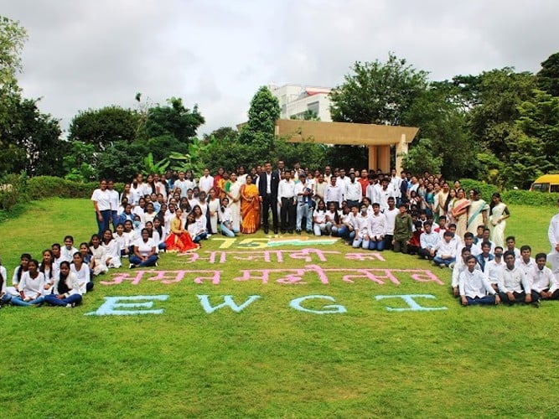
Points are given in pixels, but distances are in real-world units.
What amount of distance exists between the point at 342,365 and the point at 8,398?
3.67m

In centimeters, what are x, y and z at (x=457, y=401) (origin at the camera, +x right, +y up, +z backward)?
(184, -200, -560)

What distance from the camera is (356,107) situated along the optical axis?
113ft

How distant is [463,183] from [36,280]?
71.2ft

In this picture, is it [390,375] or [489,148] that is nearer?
[390,375]

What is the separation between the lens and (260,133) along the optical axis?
26897mm

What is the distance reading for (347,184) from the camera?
52.1 feet

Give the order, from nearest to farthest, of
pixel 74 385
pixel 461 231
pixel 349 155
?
pixel 74 385, pixel 461 231, pixel 349 155

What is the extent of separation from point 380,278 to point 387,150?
19.5 metres

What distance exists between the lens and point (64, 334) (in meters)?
7.35

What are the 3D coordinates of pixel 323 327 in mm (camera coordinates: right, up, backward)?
(632, -1708, -7809)

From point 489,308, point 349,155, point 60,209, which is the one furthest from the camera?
point 349,155

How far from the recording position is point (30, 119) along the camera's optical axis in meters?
39.3

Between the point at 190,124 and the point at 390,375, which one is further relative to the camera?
the point at 190,124

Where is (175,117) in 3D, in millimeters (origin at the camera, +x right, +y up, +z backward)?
(-7407, 6539, -38228)

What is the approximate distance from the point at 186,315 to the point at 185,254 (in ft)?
15.9

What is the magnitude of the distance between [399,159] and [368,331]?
798 inches

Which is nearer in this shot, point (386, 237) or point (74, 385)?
point (74, 385)

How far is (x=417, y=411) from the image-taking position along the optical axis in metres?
5.38

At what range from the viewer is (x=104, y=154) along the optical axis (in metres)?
31.2

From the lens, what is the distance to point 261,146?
24.9 meters

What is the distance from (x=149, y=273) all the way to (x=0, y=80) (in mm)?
23844

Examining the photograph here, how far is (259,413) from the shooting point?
5.31m
